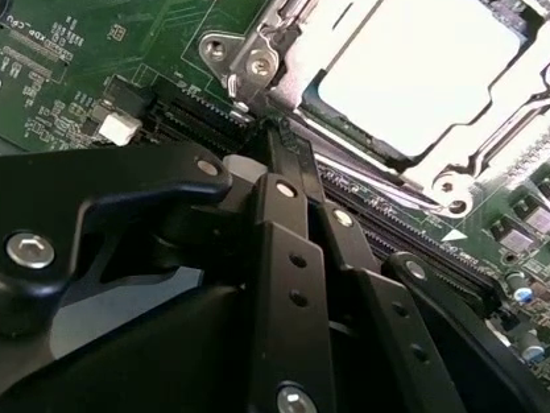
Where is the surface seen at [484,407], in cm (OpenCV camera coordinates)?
(3.9, 3.7, 10.0)

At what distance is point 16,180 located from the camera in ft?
0.270

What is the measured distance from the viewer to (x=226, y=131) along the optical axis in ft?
0.524

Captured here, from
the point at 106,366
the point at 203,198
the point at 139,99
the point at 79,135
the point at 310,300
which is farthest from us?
the point at 79,135

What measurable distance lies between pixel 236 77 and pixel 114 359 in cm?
9.8

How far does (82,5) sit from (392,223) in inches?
4.65

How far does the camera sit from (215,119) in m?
0.158

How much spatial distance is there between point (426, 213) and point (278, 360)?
0.120 metres

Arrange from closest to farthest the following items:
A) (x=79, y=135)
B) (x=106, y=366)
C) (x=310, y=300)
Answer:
(x=106, y=366), (x=310, y=300), (x=79, y=135)

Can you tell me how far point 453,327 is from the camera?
0.109 metres

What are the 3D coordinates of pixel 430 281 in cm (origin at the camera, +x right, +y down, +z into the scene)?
(3.5, 1.7, 12.2)

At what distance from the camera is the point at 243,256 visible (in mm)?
103

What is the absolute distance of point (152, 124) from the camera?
5.81 inches

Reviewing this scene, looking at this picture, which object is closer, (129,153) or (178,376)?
(178,376)

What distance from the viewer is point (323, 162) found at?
16.7 centimetres

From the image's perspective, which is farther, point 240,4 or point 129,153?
point 240,4

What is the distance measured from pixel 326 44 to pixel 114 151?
0.067 meters

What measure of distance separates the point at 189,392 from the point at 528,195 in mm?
146

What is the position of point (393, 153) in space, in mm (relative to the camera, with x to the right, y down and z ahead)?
(36, -16, 163)

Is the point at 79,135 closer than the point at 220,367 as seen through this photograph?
No

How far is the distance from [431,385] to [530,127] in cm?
10.4

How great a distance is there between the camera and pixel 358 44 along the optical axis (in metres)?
0.139

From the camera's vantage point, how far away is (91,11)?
14.0 centimetres
